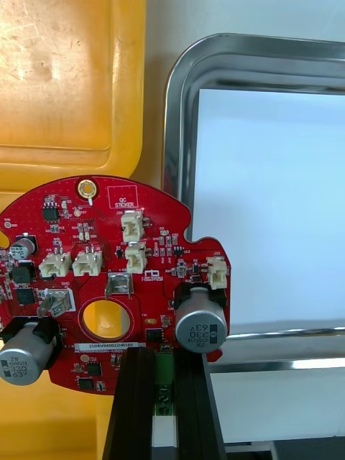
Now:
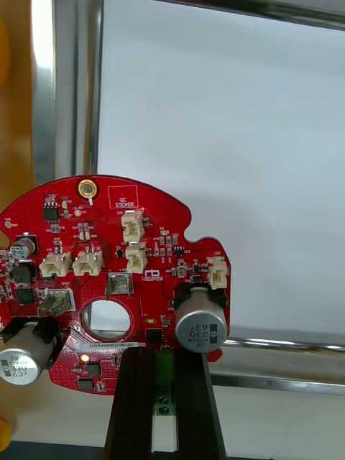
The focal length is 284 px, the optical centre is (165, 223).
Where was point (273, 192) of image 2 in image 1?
[322, 213]
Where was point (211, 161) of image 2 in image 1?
[277, 195]
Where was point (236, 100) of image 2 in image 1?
[293, 151]
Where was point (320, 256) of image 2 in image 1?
out of view
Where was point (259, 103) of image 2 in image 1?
[308, 150]
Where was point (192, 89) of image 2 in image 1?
[261, 146]
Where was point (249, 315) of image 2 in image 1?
[309, 309]
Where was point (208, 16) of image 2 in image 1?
[271, 96]
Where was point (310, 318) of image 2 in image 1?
out of view
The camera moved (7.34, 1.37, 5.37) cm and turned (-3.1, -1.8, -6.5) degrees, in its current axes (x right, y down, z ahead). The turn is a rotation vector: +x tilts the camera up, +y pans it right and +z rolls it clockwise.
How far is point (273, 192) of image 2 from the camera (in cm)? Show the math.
Same point in image 1: (322, 213)
Lens distortion: small
With the camera's turn undone = (322, 213) rotated by (3.1, 1.8, 6.5) degrees = (335, 216)
Disparity in x = 335 - 273 = 62 px
Pixels from centre = 335 - 165 = 170 px
Depth = (focal length · move right - pixels from centre · move ahead) / disparity = (284 · 7.34 - 170 · 5.37) / 62 = (2084.56 - 912.9) / 62 = 1171.66 / 62 = 18.9 cm
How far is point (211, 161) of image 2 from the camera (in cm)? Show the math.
Same point in image 1: (277, 195)
Lens distortion: small
With the camera's turn undone = (277, 195) rotated by (3.1, 1.8, 6.5) degrees = (291, 193)
Disparity in x = 291 - 211 = 80 px
Pixels from centre = 291 - 165 = 126 px
Depth = (focal length · move right - pixels from centre · move ahead) / disparity = (284 · 7.34 - 126 · 5.37) / 80 = (2084.56 - 676.62) / 80 = 1407.94 / 80 = 17.6 cm
